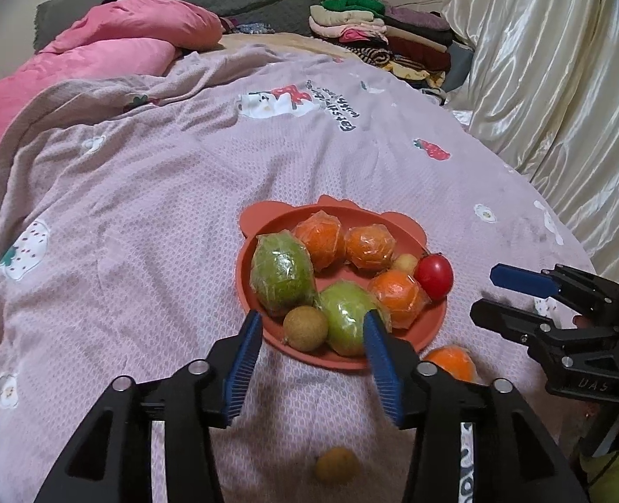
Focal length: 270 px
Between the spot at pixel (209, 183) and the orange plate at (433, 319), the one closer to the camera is the orange plate at (433, 319).
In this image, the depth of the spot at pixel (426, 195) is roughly 0.279 metres.
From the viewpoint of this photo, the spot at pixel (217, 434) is 0.113 metres away.
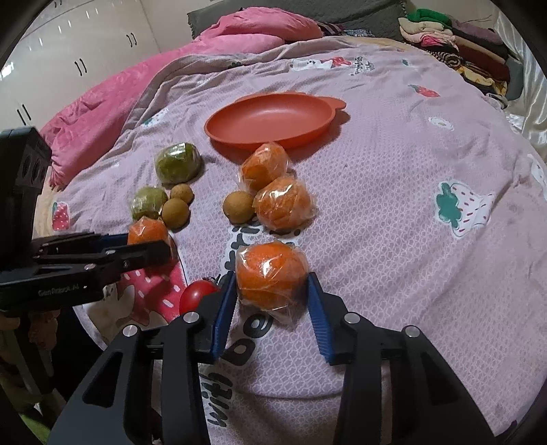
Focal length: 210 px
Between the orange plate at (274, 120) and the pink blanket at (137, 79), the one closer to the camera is the orange plate.
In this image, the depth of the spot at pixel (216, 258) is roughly 0.147 metres.
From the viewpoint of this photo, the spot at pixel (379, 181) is 0.142 metres away.
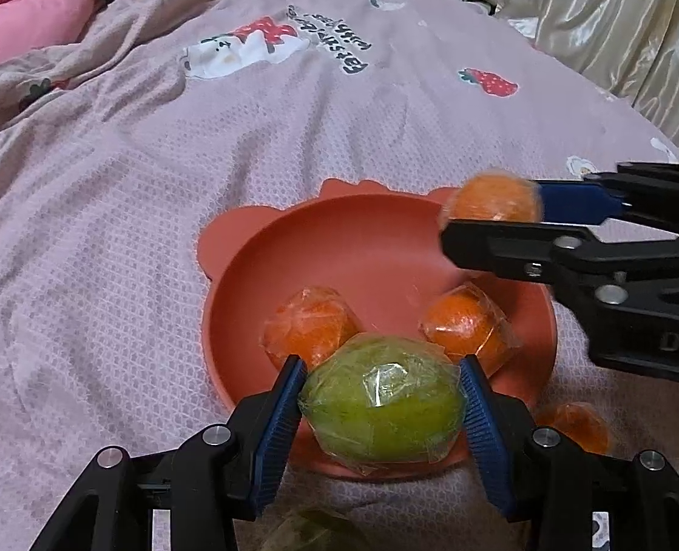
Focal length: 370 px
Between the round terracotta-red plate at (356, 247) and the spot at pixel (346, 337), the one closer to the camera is the spot at pixel (346, 337).
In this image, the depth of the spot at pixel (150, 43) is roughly 0.335 metres.
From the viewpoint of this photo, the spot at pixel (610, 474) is 0.058 metres away.
